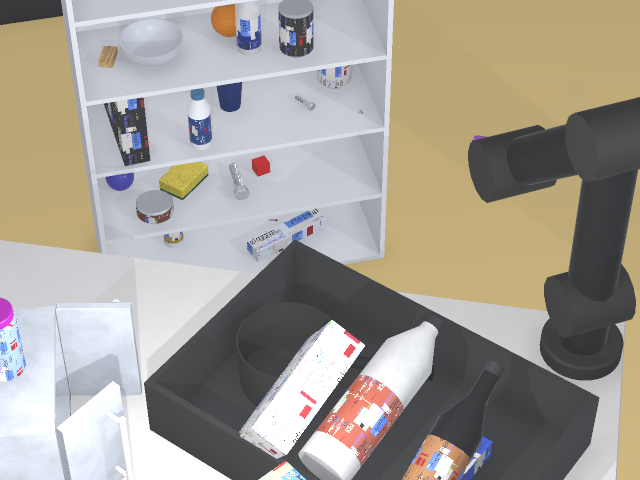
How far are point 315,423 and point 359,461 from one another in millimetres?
222

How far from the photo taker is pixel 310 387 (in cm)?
229.5

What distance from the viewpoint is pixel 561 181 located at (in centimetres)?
392.8

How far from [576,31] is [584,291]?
2.025 metres

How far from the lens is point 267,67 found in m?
3.267

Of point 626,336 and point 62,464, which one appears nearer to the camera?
point 62,464

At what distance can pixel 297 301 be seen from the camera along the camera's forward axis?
2.726 m

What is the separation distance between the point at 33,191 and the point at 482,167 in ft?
5.586

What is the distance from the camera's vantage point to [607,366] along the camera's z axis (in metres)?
2.583

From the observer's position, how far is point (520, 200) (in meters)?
3.878

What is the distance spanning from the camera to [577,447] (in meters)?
2.439

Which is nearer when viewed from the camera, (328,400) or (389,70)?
(328,400)

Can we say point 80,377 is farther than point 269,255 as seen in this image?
No

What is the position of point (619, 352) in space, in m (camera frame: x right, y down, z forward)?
(0.507, 0.190, 2.599)

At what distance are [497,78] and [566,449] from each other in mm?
1997

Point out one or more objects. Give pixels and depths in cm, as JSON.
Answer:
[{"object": "bottle", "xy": [372, 403], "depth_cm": 233.8}]

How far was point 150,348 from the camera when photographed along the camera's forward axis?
2.653 meters

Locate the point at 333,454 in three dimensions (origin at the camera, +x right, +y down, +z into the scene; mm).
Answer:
(20, 321, 2299)
